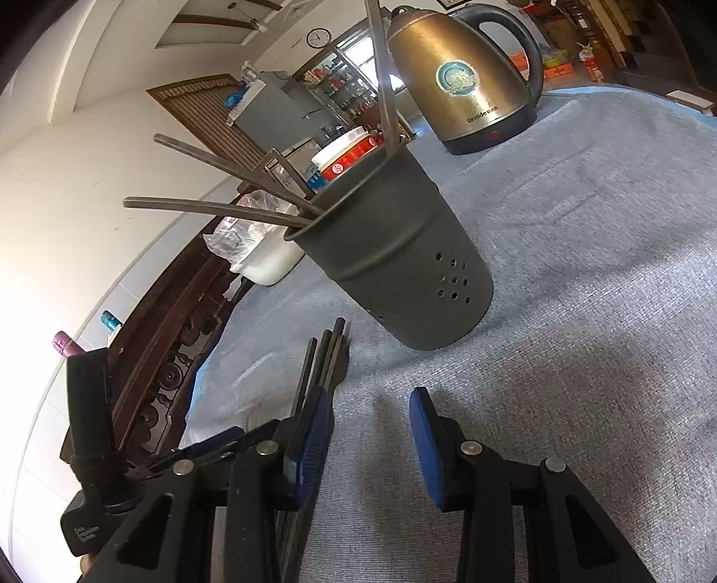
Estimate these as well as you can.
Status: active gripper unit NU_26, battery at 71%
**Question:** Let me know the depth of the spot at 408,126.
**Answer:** I'd estimate 3929 mm.

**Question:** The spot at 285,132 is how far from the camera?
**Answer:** Depth: 2518 mm.

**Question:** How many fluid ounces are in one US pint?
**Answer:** 16 fluid ounces

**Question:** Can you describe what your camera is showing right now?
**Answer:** Your camera shows a tilted view of a room, with a grey cloth covering the surface in front of your gripper. On the cloth are a dark cup with holes holding some long utensils, a gold-brown kettle, a white container with a plastic bag, and more utensils lying near your fingers. Behind them are white walls, a carved dark wood piece, a wall clock and a window with cluttered shelves.

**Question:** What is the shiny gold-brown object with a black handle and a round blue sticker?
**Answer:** An electric kettle

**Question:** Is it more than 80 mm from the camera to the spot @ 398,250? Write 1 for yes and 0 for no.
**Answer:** 1

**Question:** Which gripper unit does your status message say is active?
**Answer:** NU_26

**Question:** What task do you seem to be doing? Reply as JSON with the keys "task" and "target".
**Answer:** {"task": "putting utensils into a holder", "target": "dark cup with holes"}

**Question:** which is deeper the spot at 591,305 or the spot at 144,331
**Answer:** That would be the spot at 144,331.

